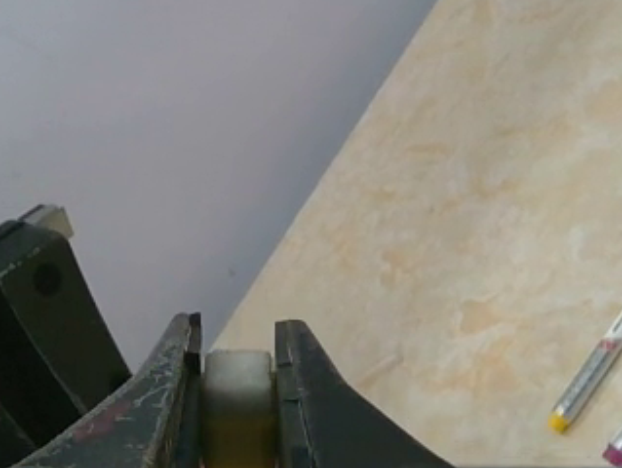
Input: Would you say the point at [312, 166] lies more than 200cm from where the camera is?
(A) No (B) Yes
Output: A
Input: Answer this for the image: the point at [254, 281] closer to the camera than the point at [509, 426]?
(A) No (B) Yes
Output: A
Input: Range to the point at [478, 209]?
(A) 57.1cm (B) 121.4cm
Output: A
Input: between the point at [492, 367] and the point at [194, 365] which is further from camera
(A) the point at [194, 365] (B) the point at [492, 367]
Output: B
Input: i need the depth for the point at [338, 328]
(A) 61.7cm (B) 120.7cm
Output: A
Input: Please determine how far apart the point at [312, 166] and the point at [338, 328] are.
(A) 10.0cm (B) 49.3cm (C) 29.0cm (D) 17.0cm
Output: C
